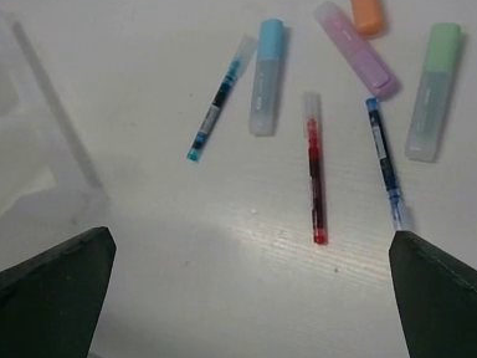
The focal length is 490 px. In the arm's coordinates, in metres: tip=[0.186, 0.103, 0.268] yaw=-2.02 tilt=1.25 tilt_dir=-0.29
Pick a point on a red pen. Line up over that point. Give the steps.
Red pen: at (311, 100)
Spot straight below the gripper: (411, 305)
Error right in the image ≈ -0.073 m
Error up in the image ≈ 0.186 m
Image right, in the arm's axes = (cos(yaw), sin(yaw)) = (cos(-2.02), sin(-2.02)) = (-0.434, -0.901)
Image up, in the arm's axes = (-sin(yaw), cos(yaw)) = (0.901, -0.434)
Move = error right × image right + error up × image up = -0.073 × (-0.434, -0.901) + 0.186 × (0.901, -0.434) = (0.199, -0.015) m
Target = tip + move = (0.186, 0.103) + (0.199, -0.015) = (0.385, 0.088) m
Distance to move = √(0.199² + (-0.015)²) = 0.200 m
Lined up before the move (within 0.02 m)? 0.200 ≥ 0.02, so no
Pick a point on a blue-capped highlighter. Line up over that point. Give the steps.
Blue-capped highlighter: at (272, 29)
Spot straight below the gripper: (411, 305)
Error right in the image ≈ -0.105 m
Error up in the image ≈ 0.265 m
Image right, in the arm's axes = (cos(yaw), sin(yaw)) = (cos(-2.02), sin(-2.02)) = (-0.434, -0.901)
Image up, in the arm's axes = (-sin(yaw), cos(yaw)) = (0.901, -0.434)
Move = error right × image right + error up × image up = -0.105 × (-0.434, -0.901) + 0.265 × (0.901, -0.434) = (0.284, -0.020) m
Target = tip + move = (0.186, 0.103) + (0.284, -0.020) = (0.470, 0.083) m
Distance to move = √(0.284² + (-0.020)²) = 0.285 m
Lined up before the move (within 0.02 m)? 0.285 ≥ 0.02, so no
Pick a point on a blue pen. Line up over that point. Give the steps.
Blue pen: at (245, 51)
Spot straight below the gripper: (411, 305)
Error right in the image ≈ -0.143 m
Error up in the image ≈ 0.258 m
Image right, in the arm's axes = (cos(yaw), sin(yaw)) = (cos(-2.02), sin(-2.02)) = (-0.434, -0.901)
Image up, in the arm's axes = (-sin(yaw), cos(yaw)) = (0.901, -0.434)
Move = error right × image right + error up × image up = -0.143 × (-0.434, -0.901) + 0.258 × (0.901, -0.434) = (0.295, 0.017) m
Target = tip + move = (0.186, 0.103) + (0.295, 0.017) = (0.481, 0.120) m
Distance to move = √(0.295² + 0.017²) = 0.295 m
Lined up before the move (within 0.02 m)? 0.295 ≥ 0.02, so no
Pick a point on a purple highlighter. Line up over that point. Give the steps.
Purple highlighter: at (377, 76)
Spot straight below the gripper: (411, 305)
Error right in the image ≈ -0.008 m
Error up in the image ≈ 0.188 m
Image right, in the arm's axes = (cos(yaw), sin(yaw)) = (cos(-2.02), sin(-2.02)) = (-0.434, -0.901)
Image up, in the arm's axes = (-sin(yaw), cos(yaw)) = (0.901, -0.434)
Move = error right × image right + error up × image up = -0.008 × (-0.434, -0.901) + 0.188 × (0.901, -0.434) = (0.173, -0.074) m
Target = tip + move = (0.186, 0.103) + (0.173, -0.074) = (0.359, 0.029) m
Distance to move = √(0.173² + (-0.074)²) = 0.188 m
Lined up before the move (within 0.02 m)? 0.188 ≥ 0.02, so no
